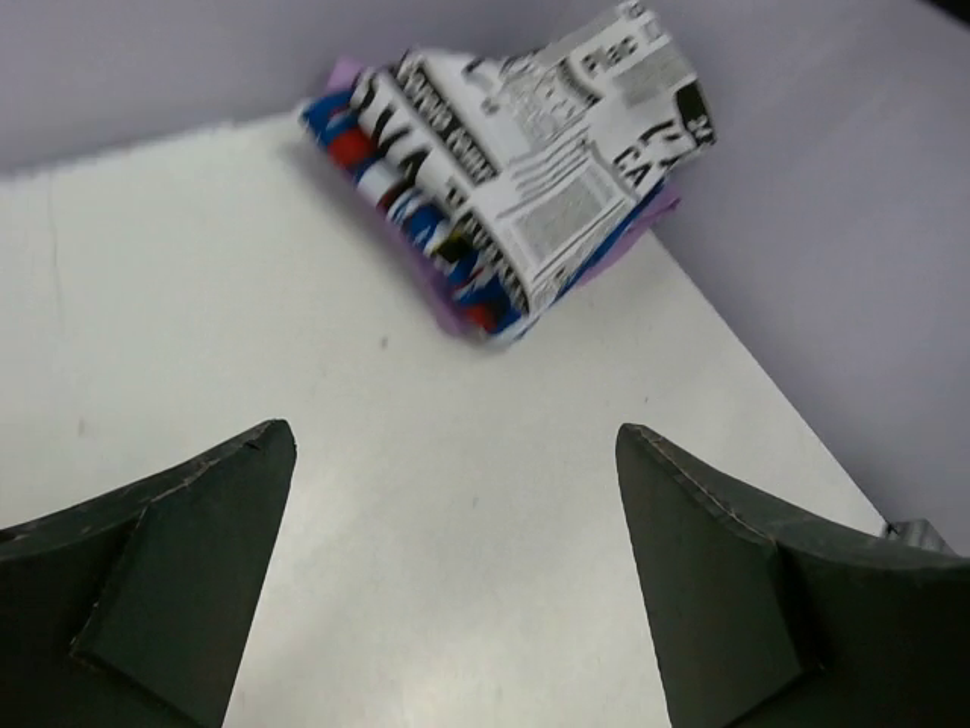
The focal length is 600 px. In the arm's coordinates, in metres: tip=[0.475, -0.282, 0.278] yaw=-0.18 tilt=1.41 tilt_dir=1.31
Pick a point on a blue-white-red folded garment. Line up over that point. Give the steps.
Blue-white-red folded garment: pixel (402, 188)
Going straight down, the gripper lands at: (252, 586)
Gap right in the image ≈ 0.048 m
Gap up in the image ≈ 0.286 m
Image right, in the arm's axes = (cos(yaw), sin(yaw)) = (cos(-0.18), sin(-0.18)) = (0.984, -0.179)
Image up, in the arm's axes = (-sin(yaw), cos(yaw)) = (0.179, 0.984)
Move = gap right × image right + gap up × image up = 0.048 × (0.984, -0.179) + 0.286 × (0.179, 0.984) = (0.098, 0.273) m
New position = tip + move = (0.475, -0.282) + (0.098, 0.273) = (0.573, -0.009) m
Distance to move = √(0.098² + 0.273²) = 0.290 m
Lined up to begin with (within 0.02 m)? 0.290 ≥ 0.02, so no
